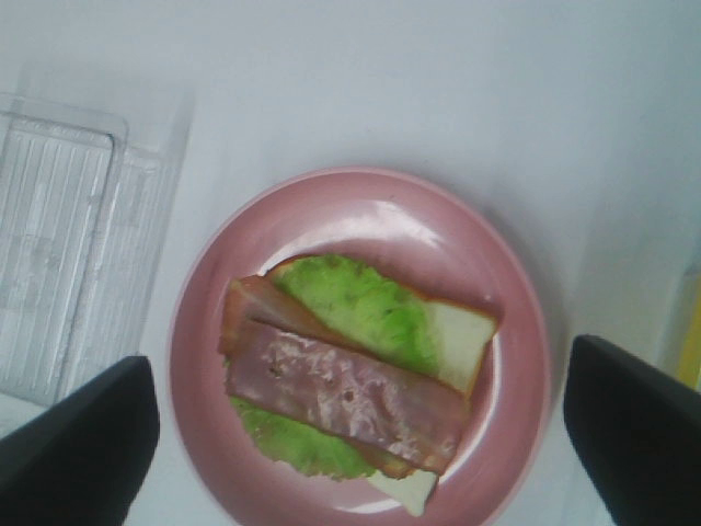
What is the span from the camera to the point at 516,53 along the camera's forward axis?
0.301 metres

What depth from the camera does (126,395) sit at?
10.6cm

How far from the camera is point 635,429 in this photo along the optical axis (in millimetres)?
95

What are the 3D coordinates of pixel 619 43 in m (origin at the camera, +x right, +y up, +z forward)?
(0.141, 0.104, 0.290)

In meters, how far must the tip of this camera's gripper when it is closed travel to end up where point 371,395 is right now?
0.169

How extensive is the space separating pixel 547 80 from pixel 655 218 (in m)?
0.092

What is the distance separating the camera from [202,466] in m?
0.304

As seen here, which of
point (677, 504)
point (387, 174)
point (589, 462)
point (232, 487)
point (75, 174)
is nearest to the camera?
point (677, 504)

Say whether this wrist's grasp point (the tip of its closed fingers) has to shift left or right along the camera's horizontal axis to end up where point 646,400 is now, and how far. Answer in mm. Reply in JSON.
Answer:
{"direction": "right", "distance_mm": 49}

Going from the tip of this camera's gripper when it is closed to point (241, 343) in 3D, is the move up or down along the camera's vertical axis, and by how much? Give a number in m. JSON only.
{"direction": "down", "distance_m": 0.023}

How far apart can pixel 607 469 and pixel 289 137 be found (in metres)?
0.261

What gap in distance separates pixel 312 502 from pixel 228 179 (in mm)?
194

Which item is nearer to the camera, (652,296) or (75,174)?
(652,296)

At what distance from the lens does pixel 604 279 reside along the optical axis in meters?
0.289

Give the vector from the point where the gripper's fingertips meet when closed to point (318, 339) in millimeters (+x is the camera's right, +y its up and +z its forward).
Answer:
(-17, -20, 170)

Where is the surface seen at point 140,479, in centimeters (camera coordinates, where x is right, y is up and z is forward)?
(-4.3, -4.8, 11.3)

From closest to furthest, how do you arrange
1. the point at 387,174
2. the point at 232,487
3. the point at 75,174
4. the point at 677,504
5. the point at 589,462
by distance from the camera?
the point at 677,504 → the point at 589,462 → the point at 387,174 → the point at 232,487 → the point at 75,174

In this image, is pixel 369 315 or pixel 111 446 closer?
pixel 111 446

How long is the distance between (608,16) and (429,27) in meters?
0.093

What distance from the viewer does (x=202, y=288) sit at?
1.017 feet

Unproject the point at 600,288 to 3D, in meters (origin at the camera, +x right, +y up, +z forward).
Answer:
(0.131, -0.024, 0.289)

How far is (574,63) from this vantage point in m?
0.294

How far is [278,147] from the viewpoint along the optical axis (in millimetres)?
329

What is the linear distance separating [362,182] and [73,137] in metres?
0.198

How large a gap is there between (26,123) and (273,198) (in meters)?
0.191

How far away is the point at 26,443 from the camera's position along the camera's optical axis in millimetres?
83
